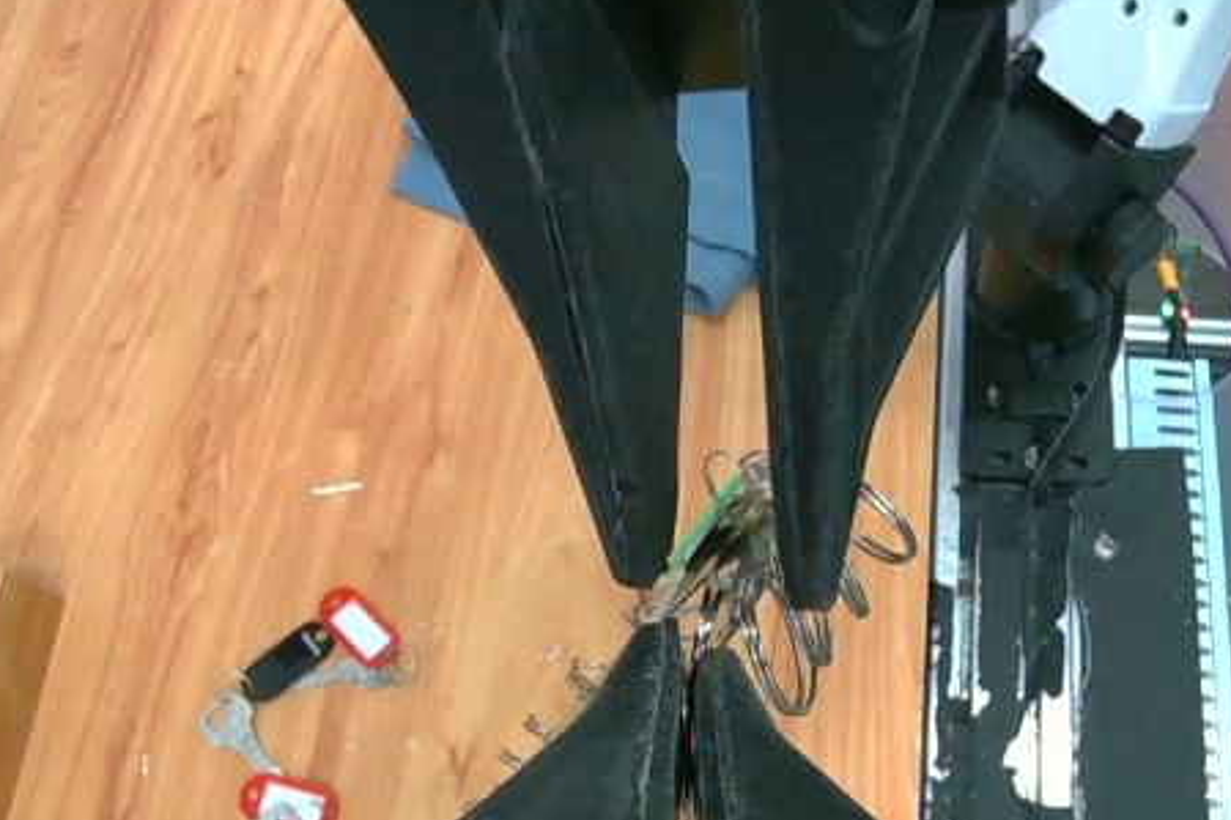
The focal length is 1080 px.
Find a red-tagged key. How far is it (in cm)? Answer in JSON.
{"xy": [355, 621], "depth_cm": 50.7}
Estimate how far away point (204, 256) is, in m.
0.60
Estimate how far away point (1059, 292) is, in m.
0.47
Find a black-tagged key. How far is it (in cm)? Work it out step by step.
Location: (305, 648)
Opposite edges: (245, 695), (327, 631)
Apparent size = sqrt((327 - 245)**2 + (695 - 631)**2) = 104 px
Actual size ~ 4.7 cm
Distance from the camera = focal length * actual size / apparent size = 1080 * 4.7 / 104 = 48.8 cm
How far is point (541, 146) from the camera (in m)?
0.12
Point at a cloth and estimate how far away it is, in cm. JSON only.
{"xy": [714, 116], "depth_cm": 58.6}
